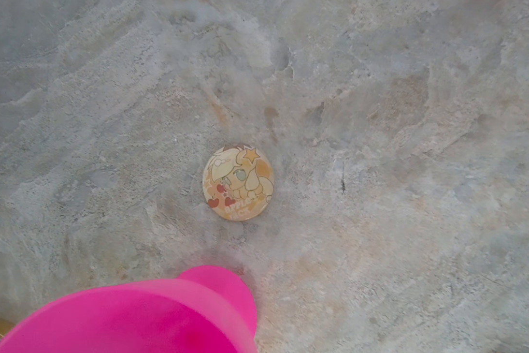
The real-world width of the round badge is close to 56 mm.
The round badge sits 258 mm from the camera.
